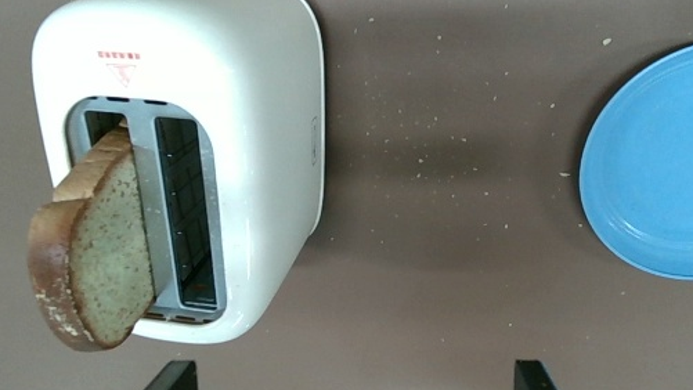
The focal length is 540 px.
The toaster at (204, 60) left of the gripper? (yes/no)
yes

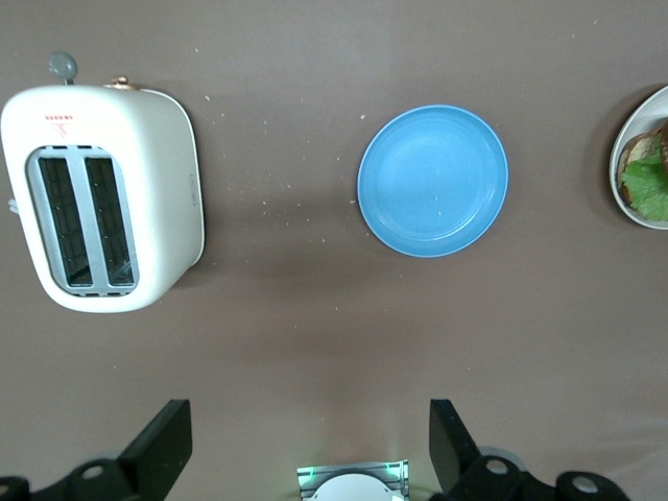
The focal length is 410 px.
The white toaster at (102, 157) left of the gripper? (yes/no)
yes

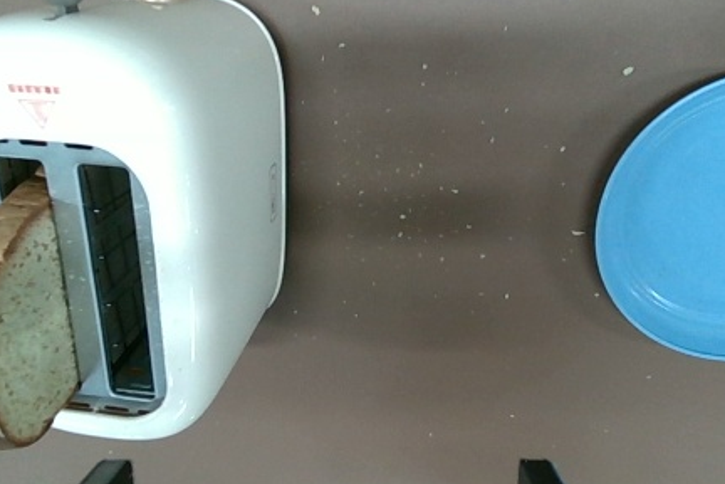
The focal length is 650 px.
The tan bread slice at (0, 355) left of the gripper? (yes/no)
yes

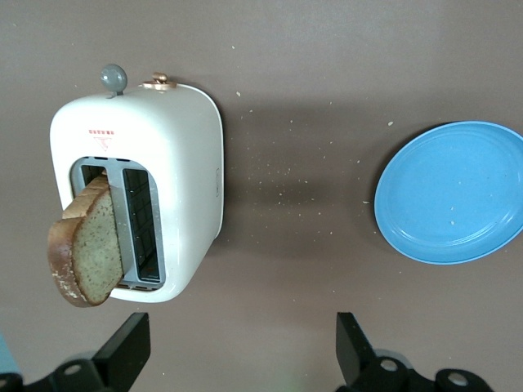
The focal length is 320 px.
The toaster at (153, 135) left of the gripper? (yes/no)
yes

